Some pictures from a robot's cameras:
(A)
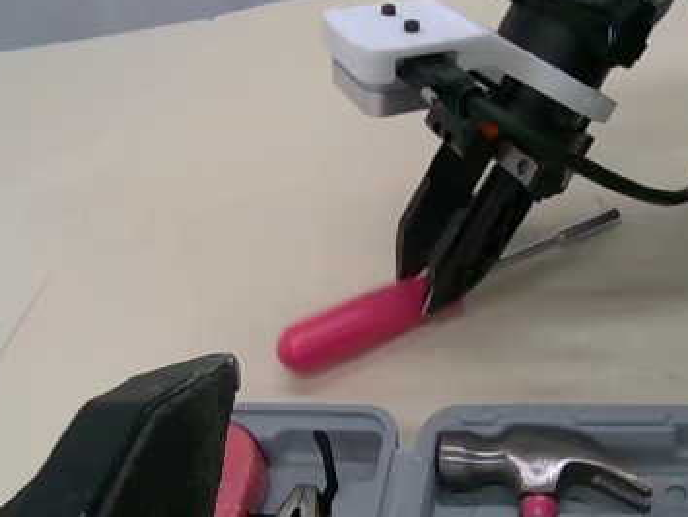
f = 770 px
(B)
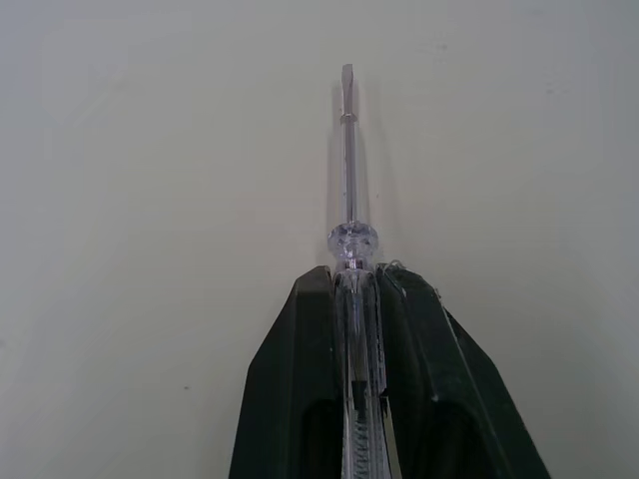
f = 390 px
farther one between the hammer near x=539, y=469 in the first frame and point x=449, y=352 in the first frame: Point x=449, y=352 in the first frame.
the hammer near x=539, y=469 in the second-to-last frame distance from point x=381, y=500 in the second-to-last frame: 2.2in.
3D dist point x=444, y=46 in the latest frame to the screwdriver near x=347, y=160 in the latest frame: 2.3in.
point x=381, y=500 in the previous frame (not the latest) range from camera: 10.4in.
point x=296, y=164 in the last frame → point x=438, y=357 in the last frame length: 2.9in.
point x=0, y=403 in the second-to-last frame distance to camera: 15.3in.
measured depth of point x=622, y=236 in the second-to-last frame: 13.4in.
